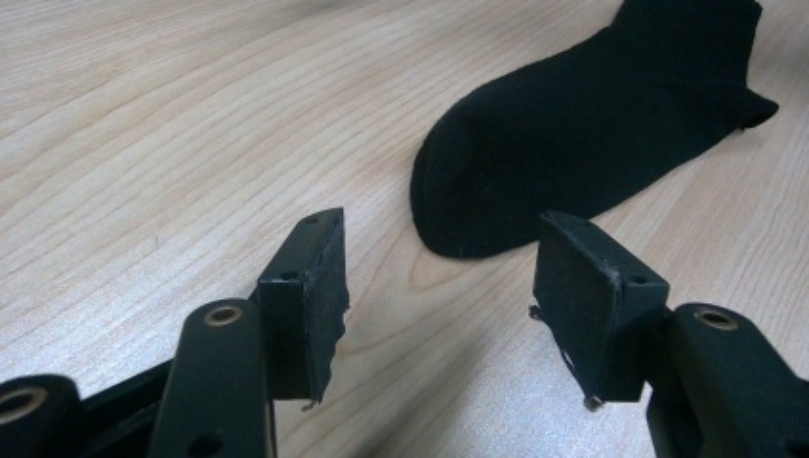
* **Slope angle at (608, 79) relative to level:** 2 degrees
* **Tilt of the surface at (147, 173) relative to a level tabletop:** 0 degrees
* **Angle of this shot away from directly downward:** 33 degrees
